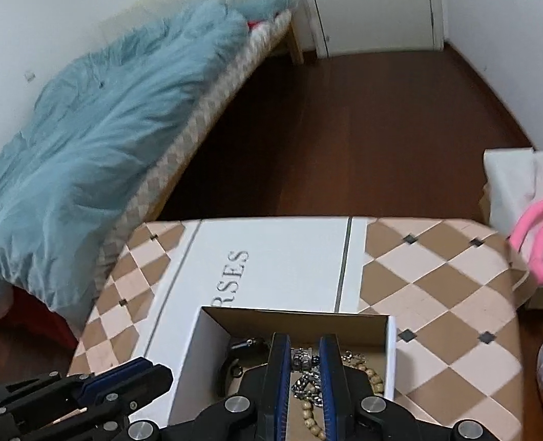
Estimate the distance from the camera to pixel (x=459, y=99). Give it in centimeters. Return JSON.
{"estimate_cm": 132.9}
how far is it pixel (x=459, y=99) to pixel (x=86, y=432)
Give it in centimeters. Return JSON.
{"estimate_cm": 176.1}
depth of pixel (x=120, y=192)
Give it in centimeters. Return JSON.
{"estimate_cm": 57.9}
Distance, pixel (x=372, y=189) to pixel (x=473, y=353)? Give it in centimeters. Return JSON.
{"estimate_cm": 86.4}
